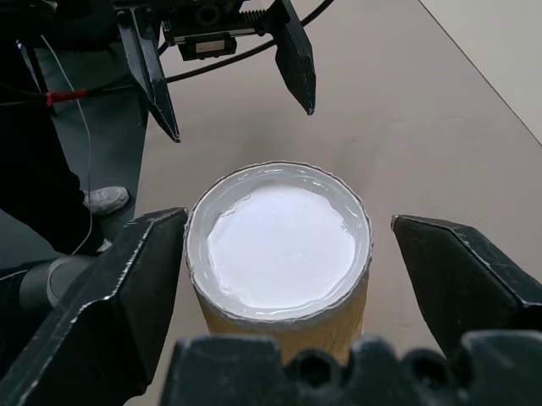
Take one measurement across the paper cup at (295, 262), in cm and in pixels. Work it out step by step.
Physical span ≈ 4.8 cm
Opposite edges: (186, 250), (367, 271)
Apparent span = sqrt((367 - 186)^2 + (271 - 250)^2) = 182 px
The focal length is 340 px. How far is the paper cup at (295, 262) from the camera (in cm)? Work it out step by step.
Depth = focal length * physical span / apparent span = 340 * 4.8 / 182 = 9.0 cm
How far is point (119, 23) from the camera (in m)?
0.168
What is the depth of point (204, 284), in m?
0.086
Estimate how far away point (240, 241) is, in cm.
9.5
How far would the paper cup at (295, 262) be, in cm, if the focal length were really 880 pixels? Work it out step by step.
Depth = focal length * physical span / apparent span = 880 * 4.8 / 182 = 23.2 cm
